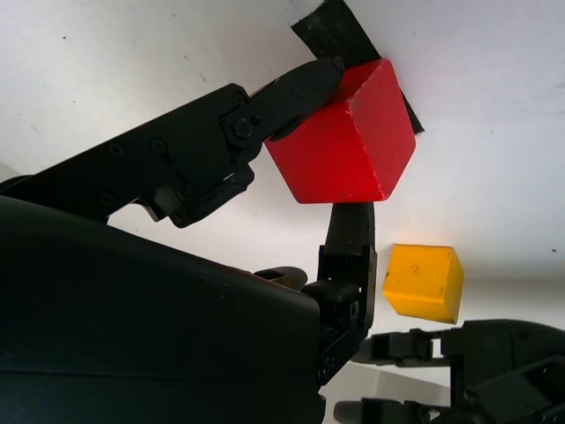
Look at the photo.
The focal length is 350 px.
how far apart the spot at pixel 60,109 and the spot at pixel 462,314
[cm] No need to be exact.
The distance is about 45 cm.
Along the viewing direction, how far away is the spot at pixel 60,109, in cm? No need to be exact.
Around 32 cm.
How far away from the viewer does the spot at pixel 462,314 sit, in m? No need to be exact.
0.37 m.
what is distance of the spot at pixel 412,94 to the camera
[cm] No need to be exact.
Estimated at 17 cm.
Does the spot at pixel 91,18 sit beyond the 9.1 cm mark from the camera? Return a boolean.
True
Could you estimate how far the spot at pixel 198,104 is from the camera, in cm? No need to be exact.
Approximately 9 cm.
